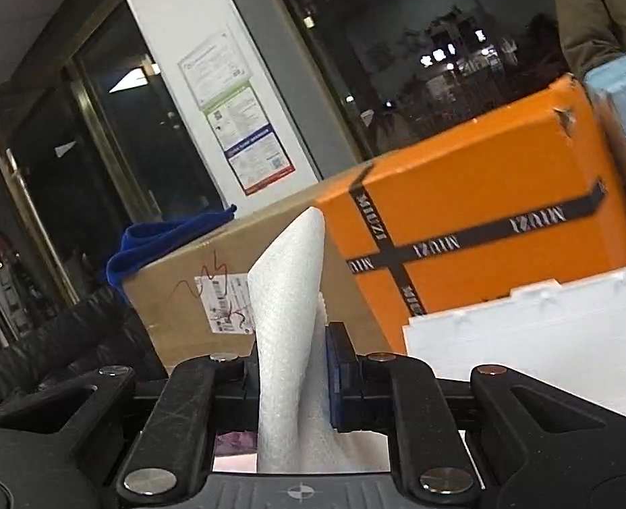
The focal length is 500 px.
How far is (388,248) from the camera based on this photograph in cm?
35.5

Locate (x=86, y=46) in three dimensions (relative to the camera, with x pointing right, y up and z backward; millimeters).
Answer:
(-1435, 1292, -2755)

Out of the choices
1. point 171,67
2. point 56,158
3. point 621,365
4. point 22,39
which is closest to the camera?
point 621,365

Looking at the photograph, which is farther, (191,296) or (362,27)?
(362,27)

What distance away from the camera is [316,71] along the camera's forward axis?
80.41 inches

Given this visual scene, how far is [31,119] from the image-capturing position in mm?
3152

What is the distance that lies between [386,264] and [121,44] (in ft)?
9.52

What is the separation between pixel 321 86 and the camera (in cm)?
203.8

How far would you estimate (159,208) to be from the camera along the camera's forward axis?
10.157 feet

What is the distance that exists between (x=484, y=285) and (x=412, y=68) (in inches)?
116.36

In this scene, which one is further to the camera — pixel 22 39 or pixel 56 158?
pixel 56 158

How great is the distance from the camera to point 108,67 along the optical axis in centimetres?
279.7

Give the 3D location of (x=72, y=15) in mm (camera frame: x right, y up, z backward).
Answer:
(-1481, 1447, -2592)

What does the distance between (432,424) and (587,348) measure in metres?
0.24

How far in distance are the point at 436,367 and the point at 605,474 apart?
286 millimetres

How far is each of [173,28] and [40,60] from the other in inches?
66.48

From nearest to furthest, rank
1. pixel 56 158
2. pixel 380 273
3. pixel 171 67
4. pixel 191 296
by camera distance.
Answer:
pixel 380 273 < pixel 191 296 < pixel 171 67 < pixel 56 158

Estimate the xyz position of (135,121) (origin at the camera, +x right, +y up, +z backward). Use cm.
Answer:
(-110.0, 81.3, -291.6)

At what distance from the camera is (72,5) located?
2.56m

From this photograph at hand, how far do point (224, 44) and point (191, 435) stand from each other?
1.93 m

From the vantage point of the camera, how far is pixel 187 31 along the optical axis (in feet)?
6.04

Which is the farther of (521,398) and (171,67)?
(171,67)

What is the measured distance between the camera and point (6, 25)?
2.43 metres
